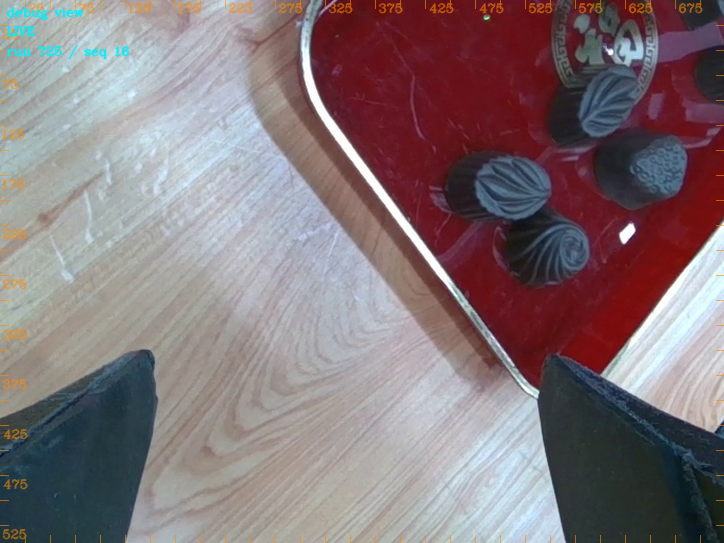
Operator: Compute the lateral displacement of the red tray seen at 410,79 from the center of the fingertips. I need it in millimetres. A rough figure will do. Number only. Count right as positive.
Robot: 19
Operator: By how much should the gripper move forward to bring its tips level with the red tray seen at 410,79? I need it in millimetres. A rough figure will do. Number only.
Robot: 113
